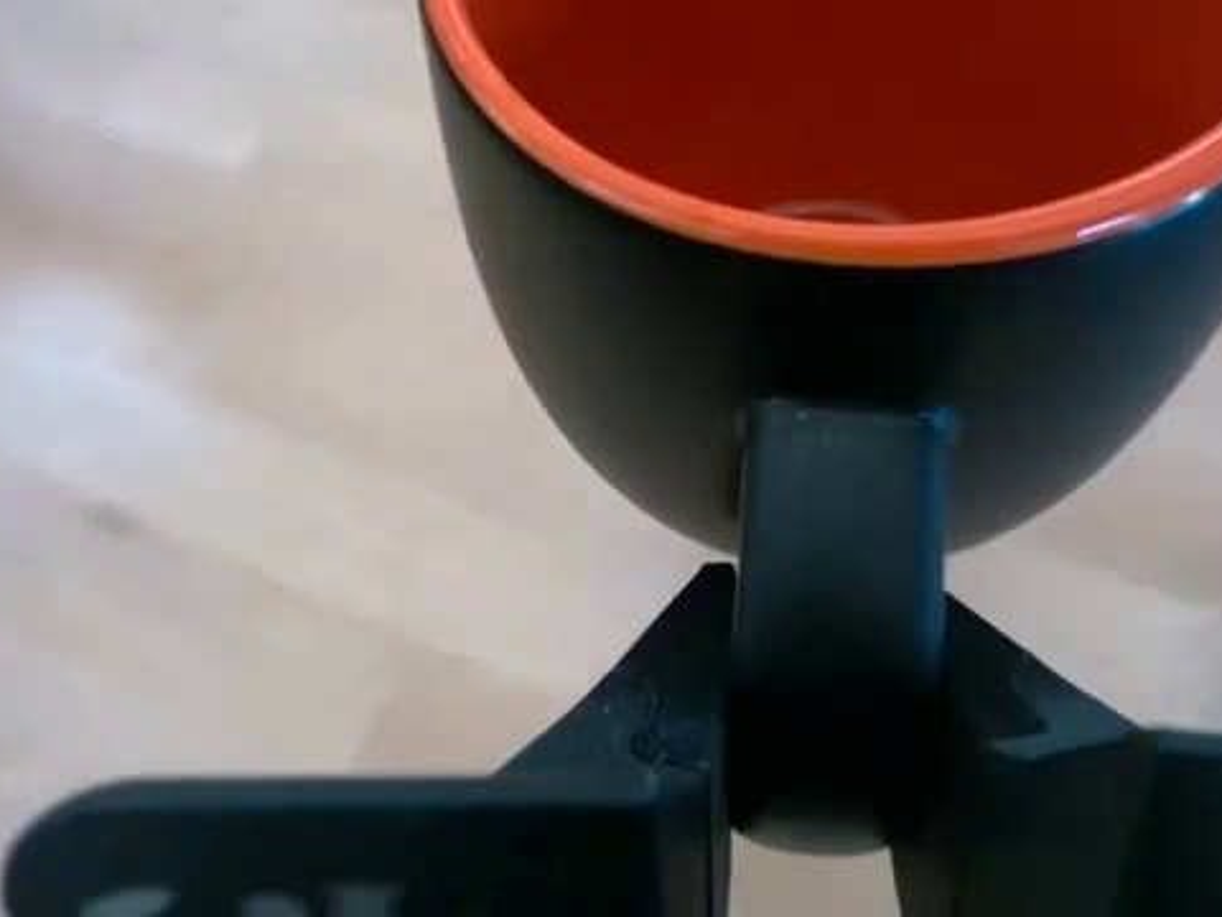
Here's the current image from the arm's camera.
Edge to edge, how wide is the handle at [838, 620]?

1.8 cm

Guess the length of the handle at [838, 620].

4.1 cm

